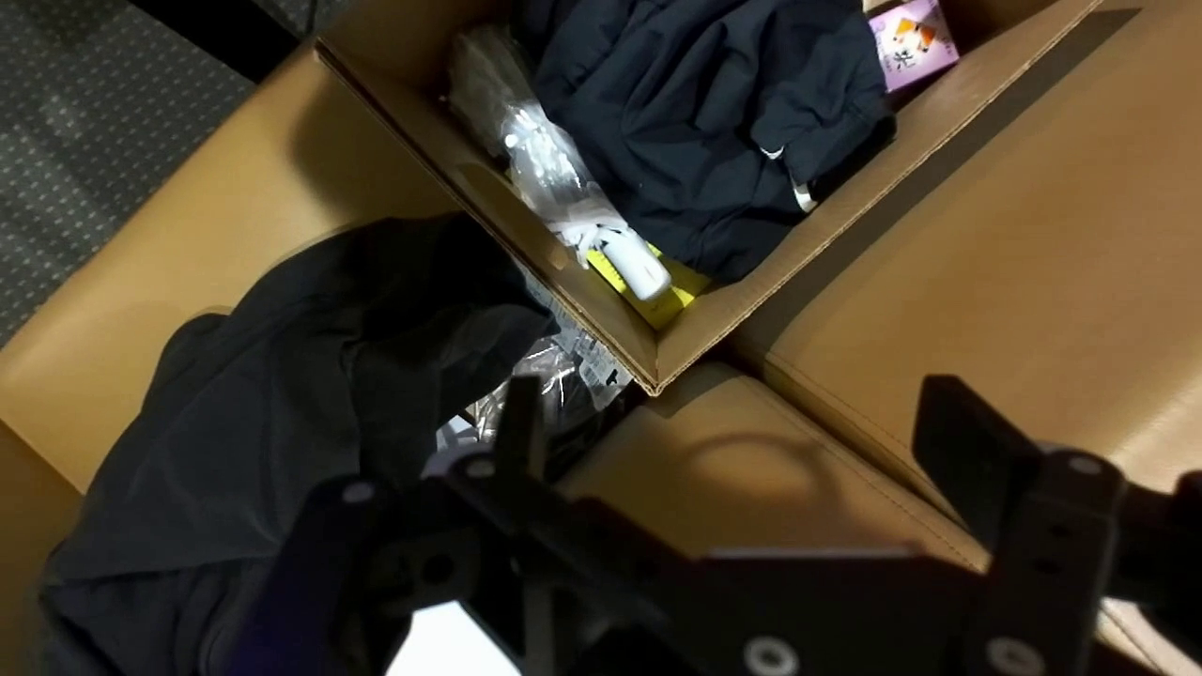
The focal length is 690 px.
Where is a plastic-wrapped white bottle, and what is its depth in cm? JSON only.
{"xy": [634, 264], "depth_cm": 52.3}
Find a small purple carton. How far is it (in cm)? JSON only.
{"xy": [910, 43], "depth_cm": 48.5}
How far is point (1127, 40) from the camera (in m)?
0.412
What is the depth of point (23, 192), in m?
1.204
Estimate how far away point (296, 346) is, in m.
0.468
